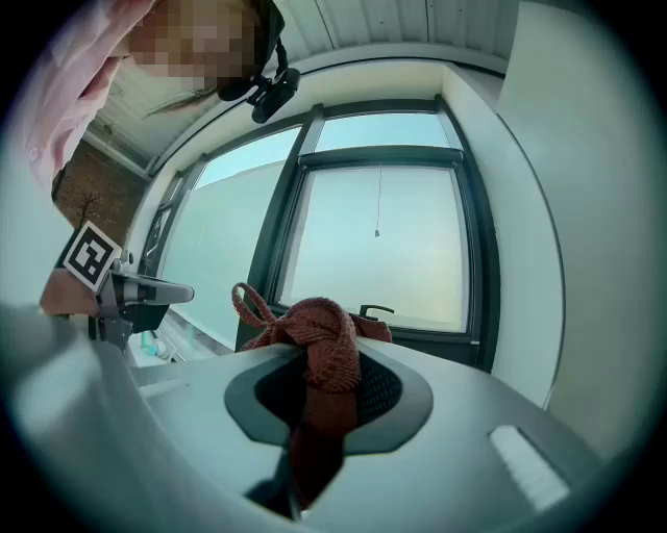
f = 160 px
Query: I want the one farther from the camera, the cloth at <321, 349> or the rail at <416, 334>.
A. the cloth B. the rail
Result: B
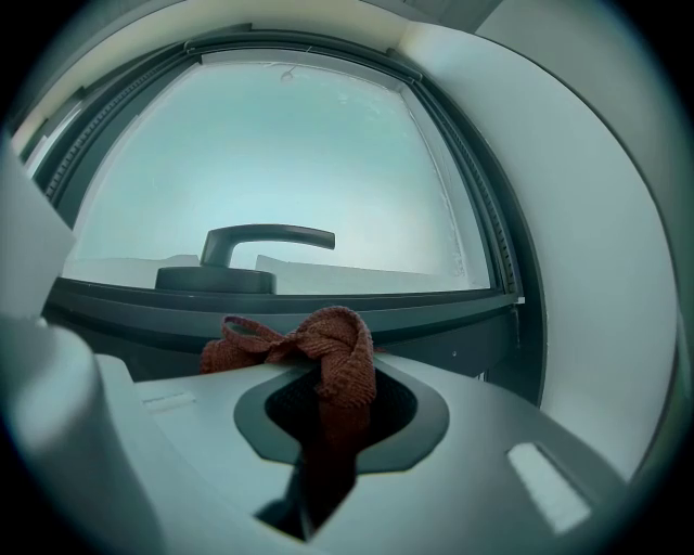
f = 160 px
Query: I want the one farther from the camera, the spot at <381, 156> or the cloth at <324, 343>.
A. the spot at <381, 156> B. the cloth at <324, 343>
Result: A
